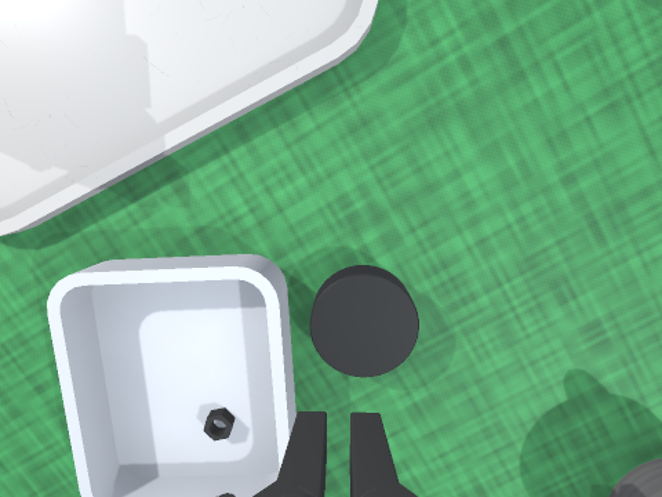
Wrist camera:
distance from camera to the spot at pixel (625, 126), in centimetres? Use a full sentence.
The spot at pixel (625, 126) is at a depth of 22.9 cm.

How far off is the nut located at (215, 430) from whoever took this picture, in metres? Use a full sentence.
The nut located at (215, 430) appears at a camera distance of 0.264 m.

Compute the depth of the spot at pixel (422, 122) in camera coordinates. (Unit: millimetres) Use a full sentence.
The range from the camera to the spot at pixel (422, 122) is 232 mm.

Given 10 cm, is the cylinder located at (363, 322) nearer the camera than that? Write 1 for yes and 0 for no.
0

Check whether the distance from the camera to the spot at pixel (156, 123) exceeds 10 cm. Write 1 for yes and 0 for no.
1

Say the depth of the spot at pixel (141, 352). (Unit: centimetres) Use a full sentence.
The spot at pixel (141, 352) is at a depth of 25.9 cm.

